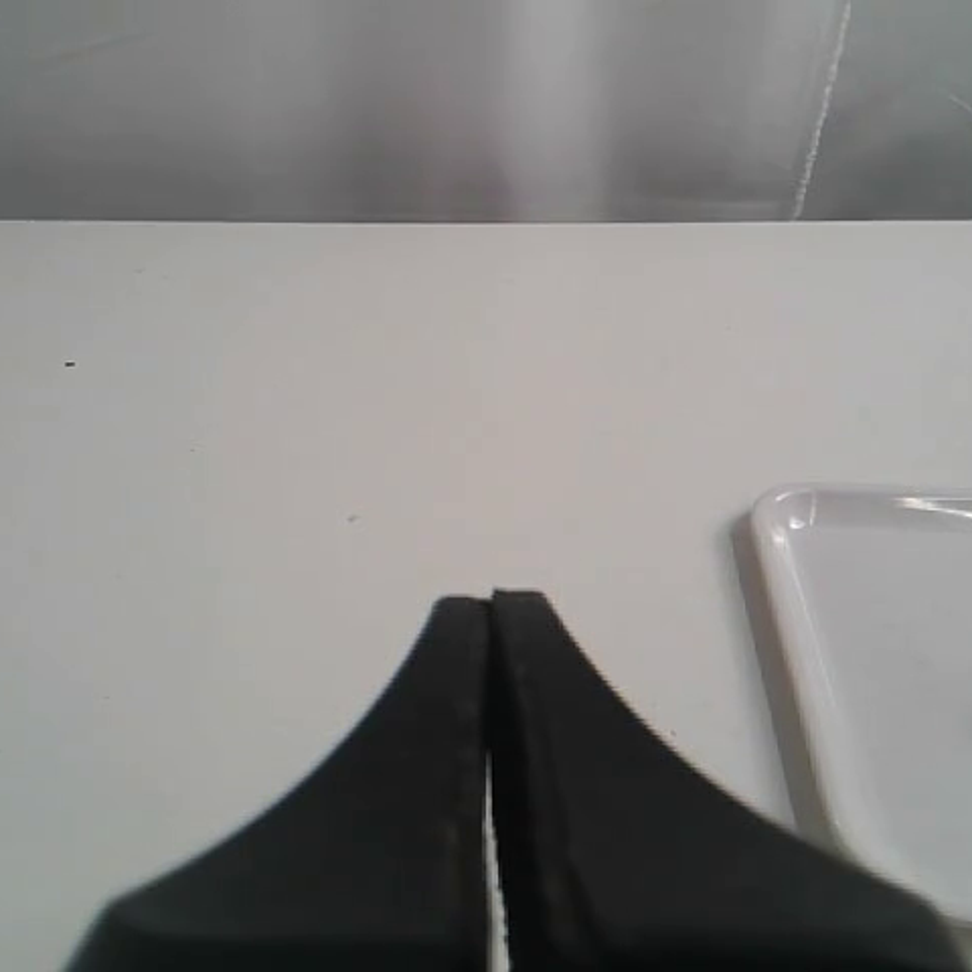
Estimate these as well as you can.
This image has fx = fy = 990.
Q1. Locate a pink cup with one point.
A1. This image doesn't seem to have a pink cup in it.

Q2. Find the tray. Give the pixel, then the depth in metres.
A2. column 887, row 671, 0.351 meters

